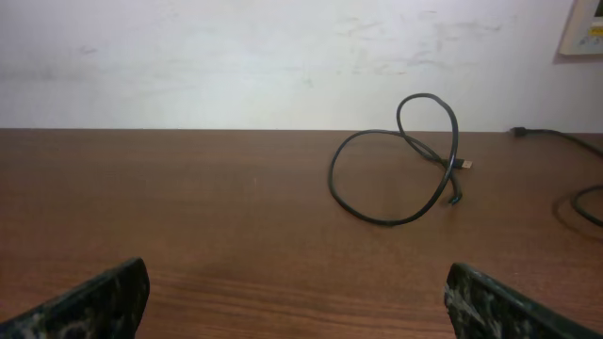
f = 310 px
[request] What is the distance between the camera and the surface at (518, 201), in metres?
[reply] 0.394 metres.
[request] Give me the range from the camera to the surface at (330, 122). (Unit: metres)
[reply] 0.620 metres.
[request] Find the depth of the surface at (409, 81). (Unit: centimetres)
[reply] 55.6 centimetres.
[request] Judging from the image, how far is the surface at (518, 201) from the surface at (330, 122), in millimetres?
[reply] 345 millimetres.
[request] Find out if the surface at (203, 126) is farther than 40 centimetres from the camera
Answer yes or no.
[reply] Yes.
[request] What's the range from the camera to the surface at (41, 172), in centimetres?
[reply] 53.7 centimetres.
